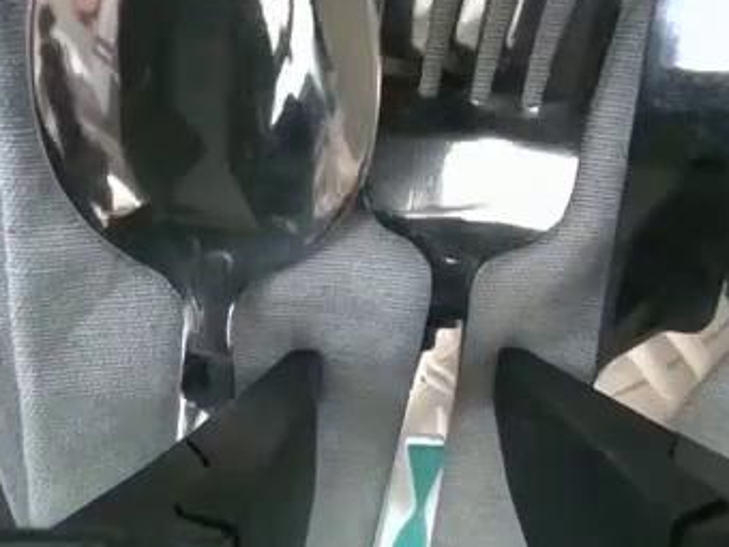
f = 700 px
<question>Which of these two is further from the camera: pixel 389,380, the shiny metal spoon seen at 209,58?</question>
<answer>Pixel 389,380</answer>
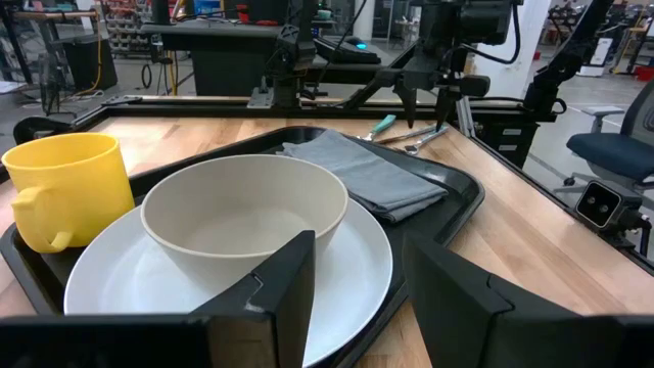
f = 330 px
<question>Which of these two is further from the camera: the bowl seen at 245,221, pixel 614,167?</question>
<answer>Pixel 614,167</answer>
